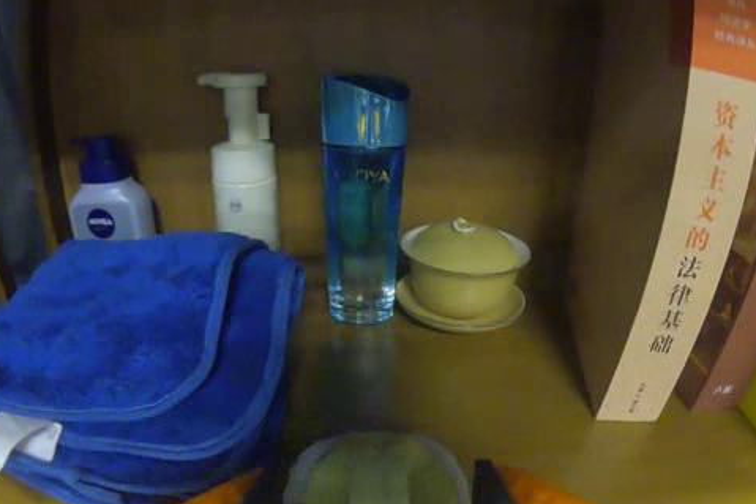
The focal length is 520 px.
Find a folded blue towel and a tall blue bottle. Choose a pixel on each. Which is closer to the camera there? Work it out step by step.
Folded blue towel: pixel (128, 364), depth ≈ 20.7 cm
Tall blue bottle: pixel (362, 198), depth ≈ 32.8 cm
Depths: 20.7 < 32.8
Answer: folded blue towel
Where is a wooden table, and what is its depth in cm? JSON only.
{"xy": [546, 411], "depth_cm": 27.6}
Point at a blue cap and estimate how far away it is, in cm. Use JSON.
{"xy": [101, 163], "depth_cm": 34.0}
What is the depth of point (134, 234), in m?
0.36
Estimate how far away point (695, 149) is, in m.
0.19
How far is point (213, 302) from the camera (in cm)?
22.9
